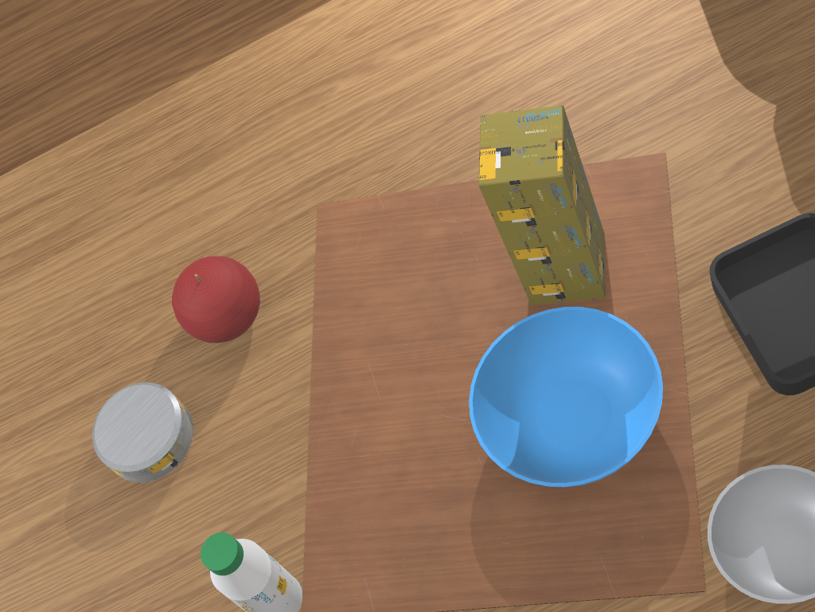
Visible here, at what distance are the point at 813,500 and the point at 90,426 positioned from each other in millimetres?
642

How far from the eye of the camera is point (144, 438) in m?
1.30

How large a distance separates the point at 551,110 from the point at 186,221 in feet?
1.47

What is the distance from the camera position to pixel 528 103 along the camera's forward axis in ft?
4.58

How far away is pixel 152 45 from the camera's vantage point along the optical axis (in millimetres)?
2584

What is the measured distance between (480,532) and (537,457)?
0.251 feet

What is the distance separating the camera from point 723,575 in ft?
3.66

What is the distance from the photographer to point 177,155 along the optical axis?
148.5 centimetres

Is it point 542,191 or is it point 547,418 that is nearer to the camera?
point 542,191

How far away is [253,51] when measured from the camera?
4.987 feet

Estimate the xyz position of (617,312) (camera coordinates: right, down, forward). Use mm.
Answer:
(178, 6, 1270)

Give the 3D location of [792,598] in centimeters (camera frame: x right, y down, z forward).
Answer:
(28.4, 21.6, 110.0)

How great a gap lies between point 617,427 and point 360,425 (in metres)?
0.22

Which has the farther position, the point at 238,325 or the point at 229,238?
the point at 229,238

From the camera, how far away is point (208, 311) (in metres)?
1.31

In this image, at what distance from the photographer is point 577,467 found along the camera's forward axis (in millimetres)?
1206

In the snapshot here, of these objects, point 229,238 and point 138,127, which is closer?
point 229,238
